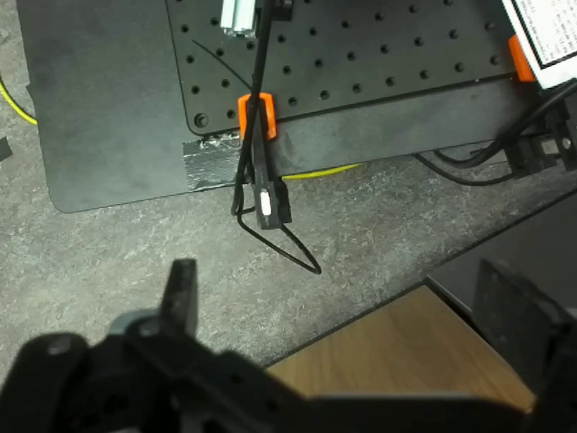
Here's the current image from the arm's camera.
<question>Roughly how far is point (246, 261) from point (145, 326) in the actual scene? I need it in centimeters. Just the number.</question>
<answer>116</answer>
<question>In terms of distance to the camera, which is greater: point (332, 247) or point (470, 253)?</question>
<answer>point (332, 247)</answer>
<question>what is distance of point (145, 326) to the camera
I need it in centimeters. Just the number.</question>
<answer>11</answer>
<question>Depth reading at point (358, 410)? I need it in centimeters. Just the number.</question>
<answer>9</answer>
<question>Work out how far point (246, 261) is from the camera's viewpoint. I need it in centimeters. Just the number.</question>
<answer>127</answer>
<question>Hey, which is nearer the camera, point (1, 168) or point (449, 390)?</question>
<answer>point (449, 390)</answer>
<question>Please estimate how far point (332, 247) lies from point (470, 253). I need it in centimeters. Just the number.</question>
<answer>31</answer>
